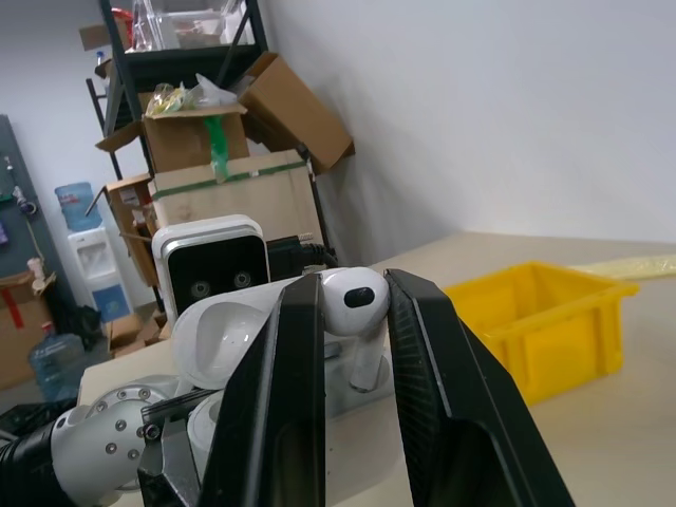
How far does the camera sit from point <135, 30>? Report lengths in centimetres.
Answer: It's about 134.6 centimetres away.
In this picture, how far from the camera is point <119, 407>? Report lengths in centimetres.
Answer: Roughly 21.8 centimetres from the viewpoint.
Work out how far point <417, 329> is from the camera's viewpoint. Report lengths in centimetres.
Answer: The camera is 7.1 centimetres from point <417, 329>.
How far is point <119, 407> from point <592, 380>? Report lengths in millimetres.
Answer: The distance is about 373 millimetres.
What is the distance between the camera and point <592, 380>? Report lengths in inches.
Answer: Roughly 14.4 inches.
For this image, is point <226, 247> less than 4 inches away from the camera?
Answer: No
